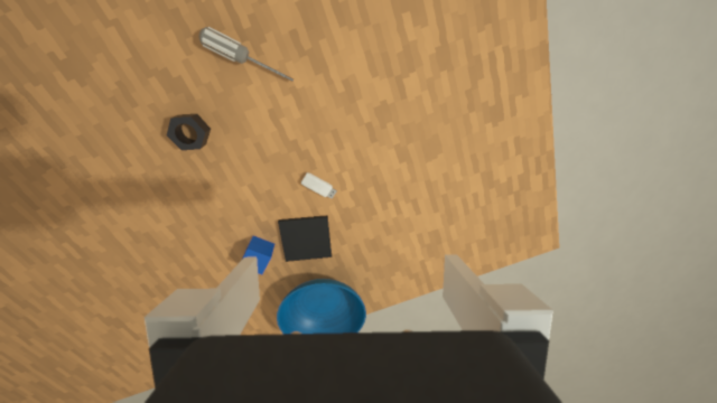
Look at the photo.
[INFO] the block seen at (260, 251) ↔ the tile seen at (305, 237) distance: 66mm
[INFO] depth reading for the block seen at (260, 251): 422mm
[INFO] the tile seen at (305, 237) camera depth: 446mm
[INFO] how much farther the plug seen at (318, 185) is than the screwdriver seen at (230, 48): 90mm
